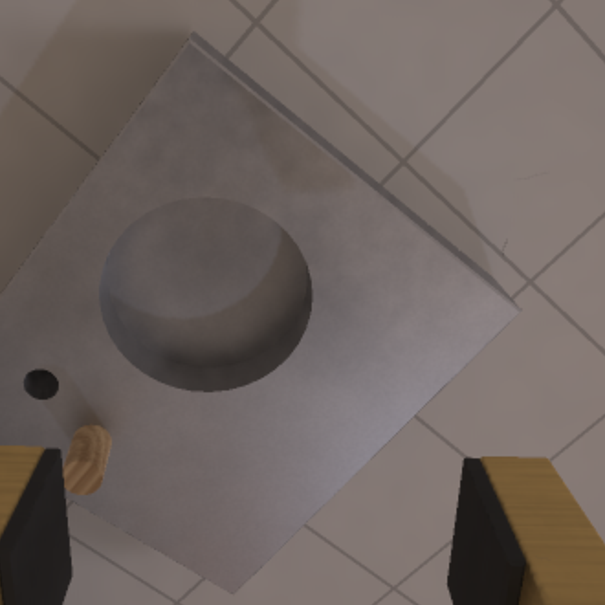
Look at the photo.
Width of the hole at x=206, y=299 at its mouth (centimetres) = 3.8 cm
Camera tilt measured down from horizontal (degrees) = 65 degrees
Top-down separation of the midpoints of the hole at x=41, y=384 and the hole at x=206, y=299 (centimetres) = 3.5 cm
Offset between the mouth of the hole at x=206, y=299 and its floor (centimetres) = 0.9 cm
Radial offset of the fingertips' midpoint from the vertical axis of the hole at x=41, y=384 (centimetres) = 3.9 cm
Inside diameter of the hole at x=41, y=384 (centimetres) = 0.7 cm
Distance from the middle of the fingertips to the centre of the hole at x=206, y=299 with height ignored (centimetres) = 1.8 cm
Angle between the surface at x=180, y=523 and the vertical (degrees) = 90 degrees
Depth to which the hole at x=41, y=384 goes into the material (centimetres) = 0.9 cm
